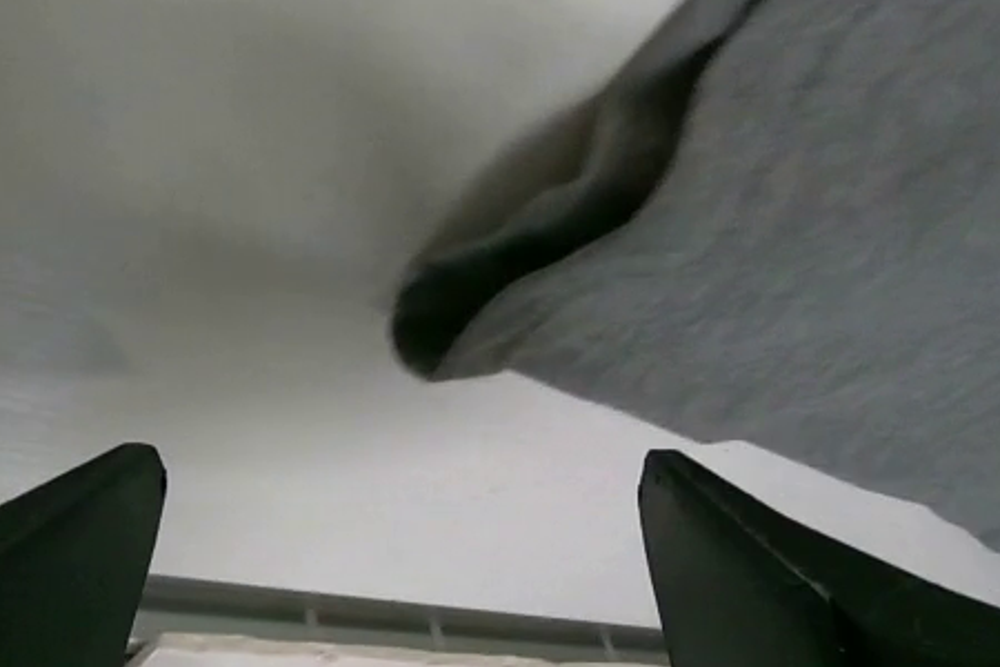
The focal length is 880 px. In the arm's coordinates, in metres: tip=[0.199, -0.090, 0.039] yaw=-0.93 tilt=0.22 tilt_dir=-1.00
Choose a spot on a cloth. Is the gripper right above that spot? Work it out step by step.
Cloth: pixel (876, 272)
Spot straight below the gripper: (365, 330)
Gap right in the image ~ 0.108 m
Gap up in the image ~ -0.004 m
Image right, in the arm's axes = (cos(yaw), sin(yaw)) = (cos(-0.93), sin(-0.93)) = (0.598, -0.802)
Image up, in the arm's axes = (-sin(yaw), cos(yaw)) = (0.802, 0.598)
Move = gap right * image right + gap up * image up = 0.108 * (0.598, -0.802) + (-0.004) * (0.802, 0.598) = (0.061, -0.089) m
Target = tip + move = (0.199, -0.090) + (0.061, -0.089) = (0.260, -0.179) m
Distance to move = sqrt(0.061**2 + (-0.089)**2) = 0.108 m
Lined up (within 0.02 m)? 0.108 >= 0.02, so no
